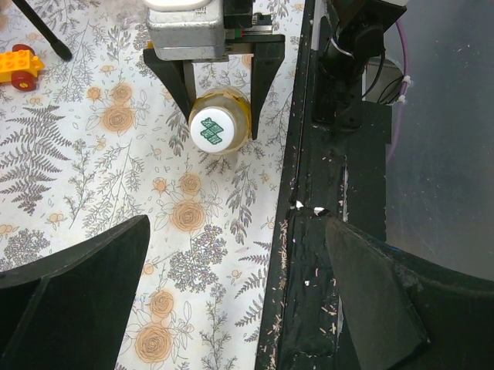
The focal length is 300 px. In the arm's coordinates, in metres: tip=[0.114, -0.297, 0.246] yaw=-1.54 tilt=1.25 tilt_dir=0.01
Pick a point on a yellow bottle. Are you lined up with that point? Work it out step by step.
Yellow bottle: at (220, 121)
Where the gripper would land if lowered straight down: (229, 272)
Gap right in the picture ≈ -0.011 m
Gap up in the picture ≈ 0.073 m
Picture right, in the arm's axes = (cos(yaw), sin(yaw)) = (cos(-1.54), sin(-1.54)) = (0.031, -1.000)
Picture up, in the arm's axes = (-sin(yaw), cos(yaw)) = (1.000, 0.031)
Move = gap right · picture right + gap up · picture up = -0.011 · (0.031, -1.000) + 0.073 · (1.000, 0.031) = (0.073, 0.013) m
Target = tip + move = (0.114, -0.297) + (0.073, 0.013) = (0.187, -0.284) m
Distance to move = √(0.073² + 0.013²) = 0.074 m
Lined up (within 0.02 m)? 0.074 ≥ 0.02, so no
